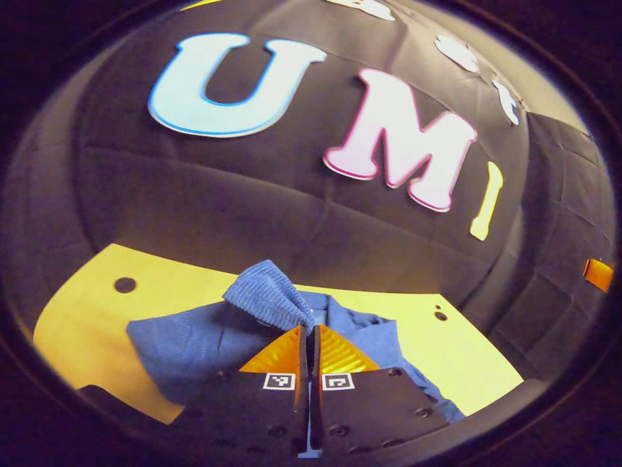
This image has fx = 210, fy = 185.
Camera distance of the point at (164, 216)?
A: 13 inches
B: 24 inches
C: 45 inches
A: 13 inches

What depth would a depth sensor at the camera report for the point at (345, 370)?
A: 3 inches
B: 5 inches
A: 3 inches

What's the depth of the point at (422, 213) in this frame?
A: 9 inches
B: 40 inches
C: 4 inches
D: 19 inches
D: 19 inches

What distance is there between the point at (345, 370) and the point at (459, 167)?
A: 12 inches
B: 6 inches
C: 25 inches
C: 25 inches

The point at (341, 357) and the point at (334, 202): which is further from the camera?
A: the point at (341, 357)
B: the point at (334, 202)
B: the point at (334, 202)

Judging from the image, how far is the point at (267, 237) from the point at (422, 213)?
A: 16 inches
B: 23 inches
A: 16 inches

